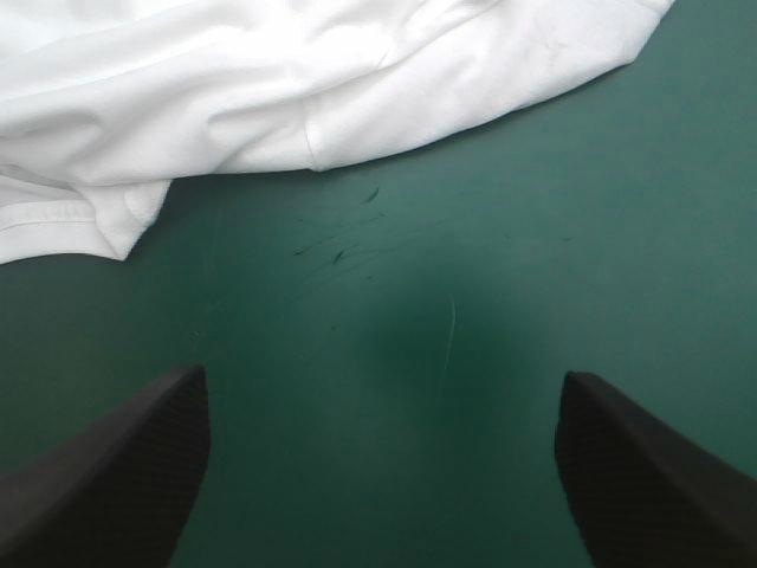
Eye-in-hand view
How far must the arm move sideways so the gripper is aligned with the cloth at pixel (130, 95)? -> left by 10.3 cm
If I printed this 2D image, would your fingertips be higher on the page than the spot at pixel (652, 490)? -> yes
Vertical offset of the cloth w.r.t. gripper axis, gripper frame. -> up by 5.0 cm
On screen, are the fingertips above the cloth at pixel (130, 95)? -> no
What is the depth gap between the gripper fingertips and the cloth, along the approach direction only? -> approximately 14.5 cm
